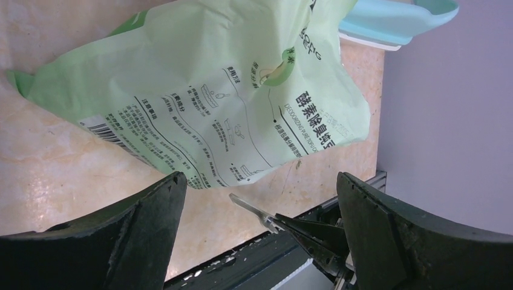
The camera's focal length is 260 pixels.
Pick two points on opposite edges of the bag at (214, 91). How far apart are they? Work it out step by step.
True size ≈ 26.1 cm
Edge pixels: (52, 112), (348, 75)
Size in the image = √((348 - 52)² + (112 - 75)²) = 298 px
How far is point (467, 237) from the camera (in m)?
0.058
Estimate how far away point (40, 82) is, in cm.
21.4
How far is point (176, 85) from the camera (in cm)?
19.7
